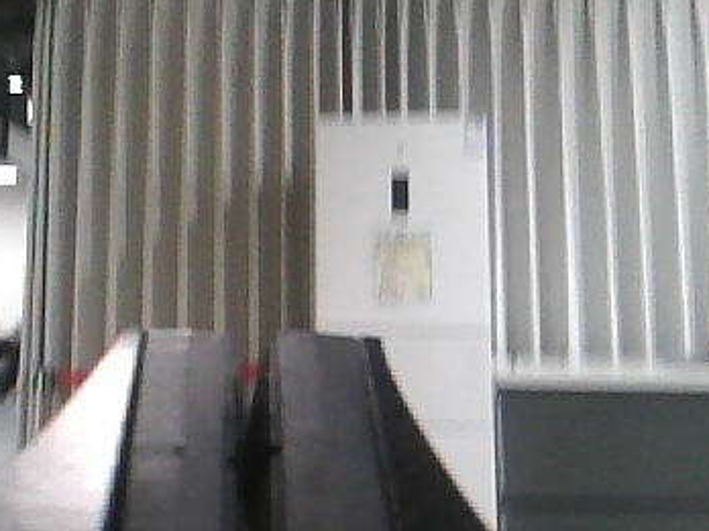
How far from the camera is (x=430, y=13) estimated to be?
13.943 feet

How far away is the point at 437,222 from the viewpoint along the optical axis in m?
3.473

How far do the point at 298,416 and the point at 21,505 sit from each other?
0.027 m

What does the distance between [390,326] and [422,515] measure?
11.127 feet

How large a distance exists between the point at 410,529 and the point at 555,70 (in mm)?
4339

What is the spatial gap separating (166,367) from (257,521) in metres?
0.023

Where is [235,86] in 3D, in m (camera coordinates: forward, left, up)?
(4.206, 0.507, 0.766)

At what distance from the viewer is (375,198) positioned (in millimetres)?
3475

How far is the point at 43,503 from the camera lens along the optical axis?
80 mm

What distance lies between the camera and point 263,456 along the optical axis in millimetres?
93

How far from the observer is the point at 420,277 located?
11.390 feet

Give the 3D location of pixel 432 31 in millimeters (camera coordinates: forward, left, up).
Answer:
(4250, -335, 998)

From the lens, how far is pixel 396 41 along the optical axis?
4243 mm

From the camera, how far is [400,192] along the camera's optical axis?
3476 mm

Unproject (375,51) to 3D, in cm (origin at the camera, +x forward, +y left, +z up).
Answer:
(423.3, -9.4, 91.1)

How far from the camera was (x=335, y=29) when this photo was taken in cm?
422.9
